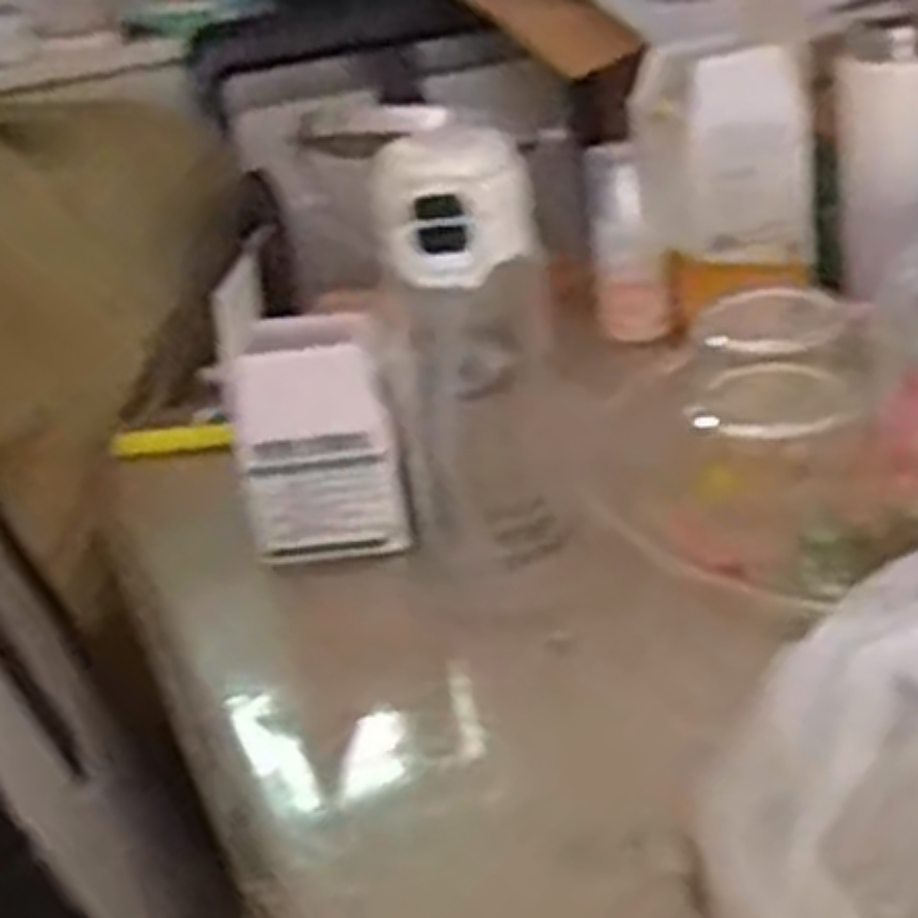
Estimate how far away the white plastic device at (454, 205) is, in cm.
65.5
